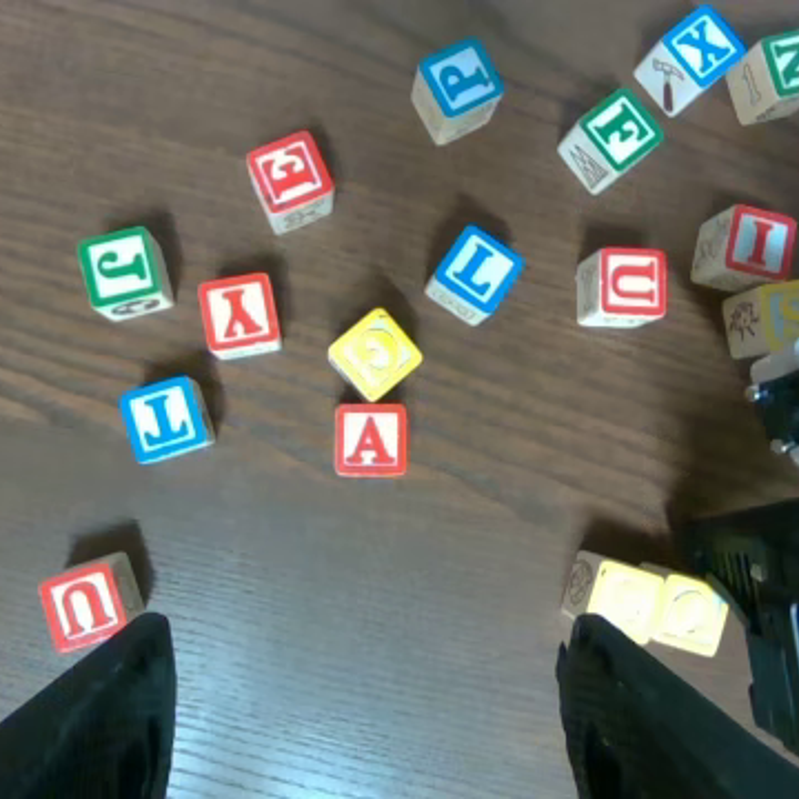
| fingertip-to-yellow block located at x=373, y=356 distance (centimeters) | 22.0 |
